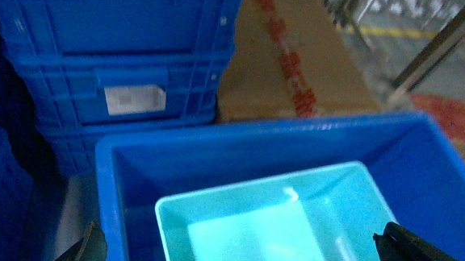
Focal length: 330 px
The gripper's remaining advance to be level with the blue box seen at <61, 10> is 34 centimetres.
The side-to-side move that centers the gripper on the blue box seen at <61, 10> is 18 centimetres left.
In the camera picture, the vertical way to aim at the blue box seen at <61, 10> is up.
